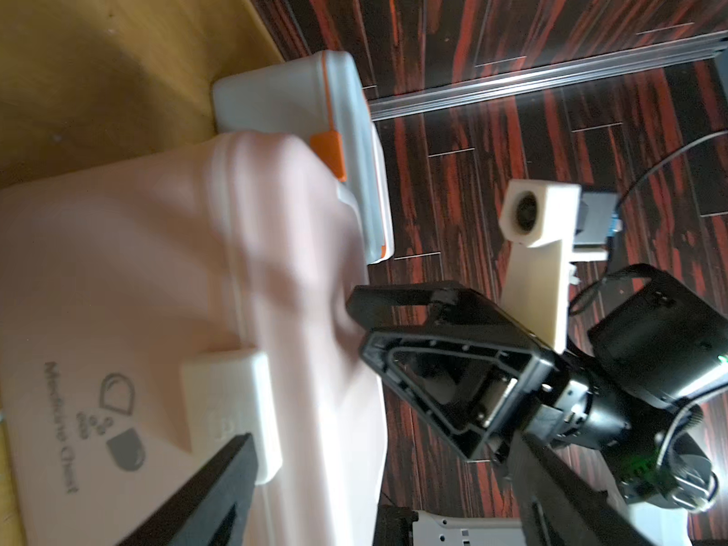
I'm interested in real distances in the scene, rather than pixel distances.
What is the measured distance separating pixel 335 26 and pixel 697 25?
751 millimetres

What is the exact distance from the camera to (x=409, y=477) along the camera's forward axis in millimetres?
699

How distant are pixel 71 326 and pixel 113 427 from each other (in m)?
0.043

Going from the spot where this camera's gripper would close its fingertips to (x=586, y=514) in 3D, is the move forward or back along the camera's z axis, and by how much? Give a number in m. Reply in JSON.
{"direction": "back", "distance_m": 0.039}

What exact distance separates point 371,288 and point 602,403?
15.9 centimetres

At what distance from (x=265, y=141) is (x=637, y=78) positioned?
3.055 feet

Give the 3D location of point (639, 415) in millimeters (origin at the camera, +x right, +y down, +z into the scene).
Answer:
(179, 86, 188)

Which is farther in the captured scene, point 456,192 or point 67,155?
point 456,192

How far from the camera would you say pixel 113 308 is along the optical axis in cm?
12.9

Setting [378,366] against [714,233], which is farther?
[714,233]

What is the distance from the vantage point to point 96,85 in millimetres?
216

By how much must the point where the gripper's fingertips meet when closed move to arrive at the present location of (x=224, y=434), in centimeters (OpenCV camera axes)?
(-5.8, 0.7, 2.6)

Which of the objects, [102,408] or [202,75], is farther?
[202,75]

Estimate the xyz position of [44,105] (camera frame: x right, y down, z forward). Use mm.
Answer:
(-180, -89, 184)

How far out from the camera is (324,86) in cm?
31.4

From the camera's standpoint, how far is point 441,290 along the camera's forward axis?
20.4 centimetres

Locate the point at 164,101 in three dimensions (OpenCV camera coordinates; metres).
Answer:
(-0.172, -0.139, 0.276)

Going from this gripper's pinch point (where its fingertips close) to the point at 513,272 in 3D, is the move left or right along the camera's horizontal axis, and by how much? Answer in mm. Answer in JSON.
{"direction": "right", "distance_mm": 87}

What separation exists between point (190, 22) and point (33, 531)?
0.391 meters

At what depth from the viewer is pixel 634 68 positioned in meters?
0.674

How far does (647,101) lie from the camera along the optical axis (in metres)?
0.662

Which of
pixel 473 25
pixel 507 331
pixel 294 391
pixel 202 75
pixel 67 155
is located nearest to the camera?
pixel 294 391

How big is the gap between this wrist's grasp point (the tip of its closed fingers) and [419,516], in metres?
0.403

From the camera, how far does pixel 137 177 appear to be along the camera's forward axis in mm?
126

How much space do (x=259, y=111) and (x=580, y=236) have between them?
0.317 meters

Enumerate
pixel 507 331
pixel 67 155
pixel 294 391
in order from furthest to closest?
pixel 67 155, pixel 507 331, pixel 294 391

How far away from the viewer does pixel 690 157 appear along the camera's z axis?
0.657 meters
